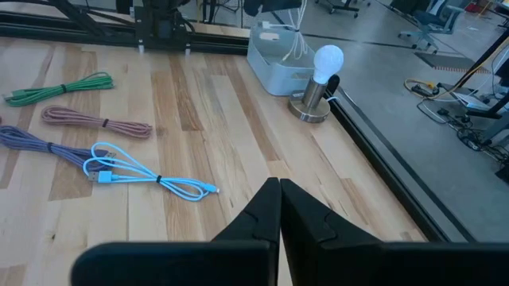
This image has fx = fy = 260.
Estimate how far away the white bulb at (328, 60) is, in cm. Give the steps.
Physical size ≈ 6.8 cm
Endpoints: (327, 80), (329, 46)
Size in the image = √((329 - 327)² + (80 - 46)²) = 34 px
Distance = focal length · physical size / size in the image = 260 · 6.8 / 34 = 52.0 cm
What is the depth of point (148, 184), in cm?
36.8
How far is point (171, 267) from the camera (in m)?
0.036
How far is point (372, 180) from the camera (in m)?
0.494
